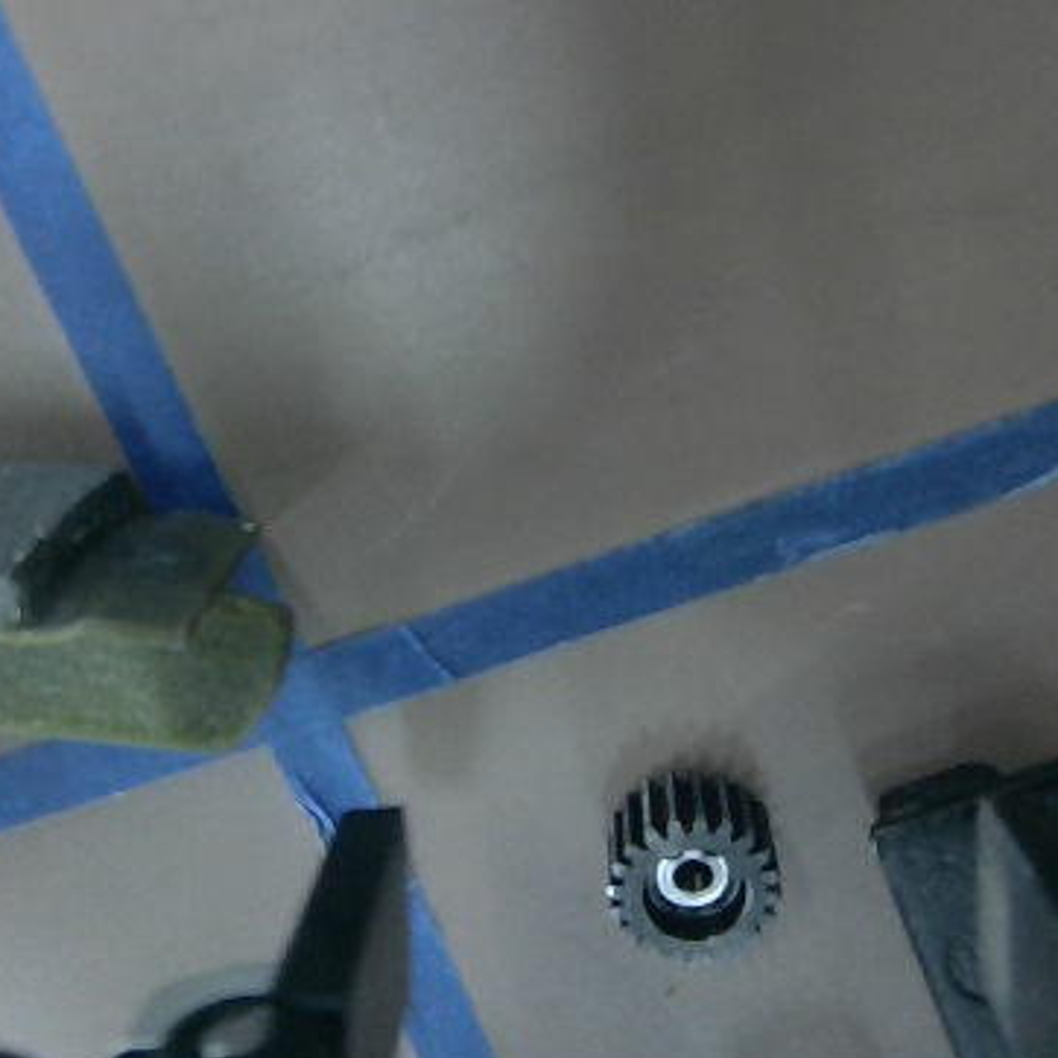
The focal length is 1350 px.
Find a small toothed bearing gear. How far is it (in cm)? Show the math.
Position in the image: (688, 843)
Opposite edges: (694, 773), (694, 957)
Size in pixels = 957 - 773 = 184 px
Real size ≈ 2.3 cm
Depth = focal length * real size / size in pixels = 1350 * 2.3 / 184 = 16.9 cm
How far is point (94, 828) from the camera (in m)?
0.18
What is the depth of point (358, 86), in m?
0.15
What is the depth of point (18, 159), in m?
0.15
